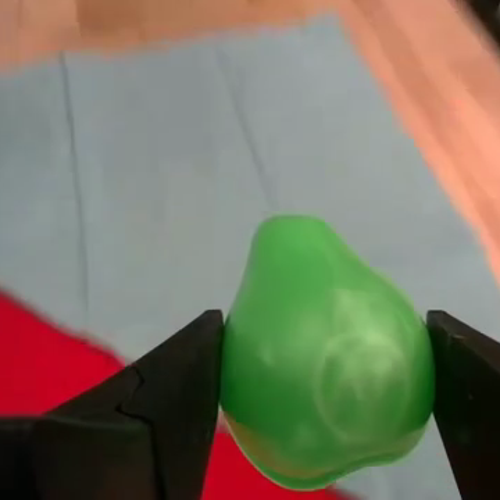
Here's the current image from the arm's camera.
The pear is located 26mm from the end effector's fingertips.
